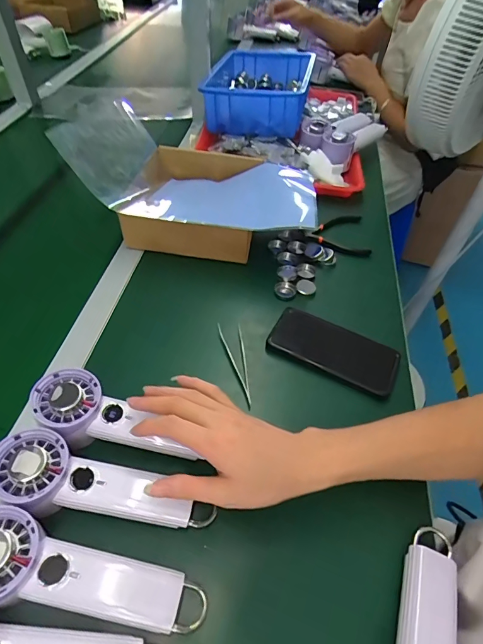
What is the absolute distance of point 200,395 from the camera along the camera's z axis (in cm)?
36.6

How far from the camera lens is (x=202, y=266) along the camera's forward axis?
663mm

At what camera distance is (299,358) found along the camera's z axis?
480 millimetres

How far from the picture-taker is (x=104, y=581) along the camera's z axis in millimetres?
301

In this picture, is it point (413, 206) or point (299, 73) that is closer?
point (299, 73)

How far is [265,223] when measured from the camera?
29.79 inches

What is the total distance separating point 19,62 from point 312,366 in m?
0.975

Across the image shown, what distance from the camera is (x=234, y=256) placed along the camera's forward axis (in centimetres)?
58.5

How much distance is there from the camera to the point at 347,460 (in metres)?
0.331

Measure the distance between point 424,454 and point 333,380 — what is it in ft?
0.468

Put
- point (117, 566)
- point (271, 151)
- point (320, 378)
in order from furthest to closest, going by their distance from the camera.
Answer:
point (271, 151)
point (320, 378)
point (117, 566)

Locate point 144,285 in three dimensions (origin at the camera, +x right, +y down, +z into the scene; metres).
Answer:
(-0.178, -0.068, 0.709)

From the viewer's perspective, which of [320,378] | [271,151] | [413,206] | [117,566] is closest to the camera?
[117,566]

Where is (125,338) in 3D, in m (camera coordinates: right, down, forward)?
(-0.230, 0.032, 0.767)

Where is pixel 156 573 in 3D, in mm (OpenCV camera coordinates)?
(-69, 204, 312)

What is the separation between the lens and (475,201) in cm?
76.9

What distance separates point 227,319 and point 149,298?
15.1 centimetres

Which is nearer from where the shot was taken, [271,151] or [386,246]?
[386,246]

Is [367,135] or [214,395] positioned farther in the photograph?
[367,135]

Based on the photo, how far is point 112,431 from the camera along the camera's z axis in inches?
14.82

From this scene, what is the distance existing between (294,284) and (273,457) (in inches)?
12.45

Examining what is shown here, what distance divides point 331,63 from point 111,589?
1.359 meters

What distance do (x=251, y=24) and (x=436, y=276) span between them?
1.238 metres
